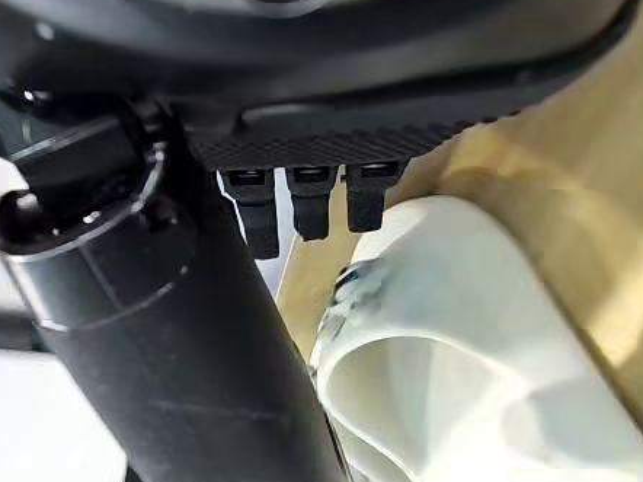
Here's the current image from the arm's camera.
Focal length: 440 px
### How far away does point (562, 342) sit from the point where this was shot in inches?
Around 6.5 inches.

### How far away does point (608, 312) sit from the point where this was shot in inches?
Around 6.4 inches.

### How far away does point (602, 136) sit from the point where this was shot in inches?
Around 6.1 inches.

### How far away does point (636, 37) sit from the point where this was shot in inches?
Around 5.6 inches.

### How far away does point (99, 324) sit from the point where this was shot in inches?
Around 2.1 inches.

